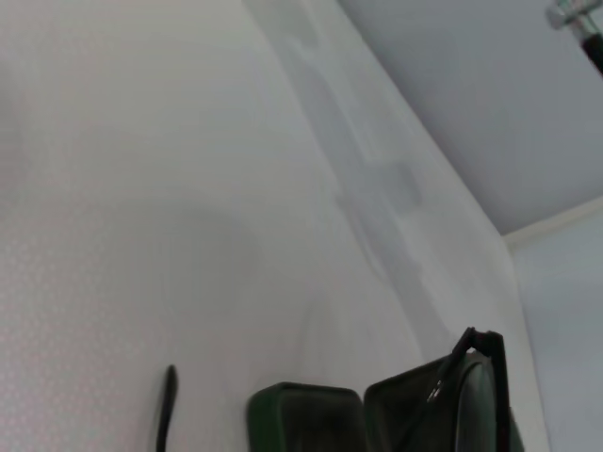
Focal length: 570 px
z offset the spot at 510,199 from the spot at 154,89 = 17 in
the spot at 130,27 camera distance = 10 in
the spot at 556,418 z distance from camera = 20 in
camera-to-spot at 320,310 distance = 11 in
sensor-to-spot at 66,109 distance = 8 in
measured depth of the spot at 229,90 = 12 in
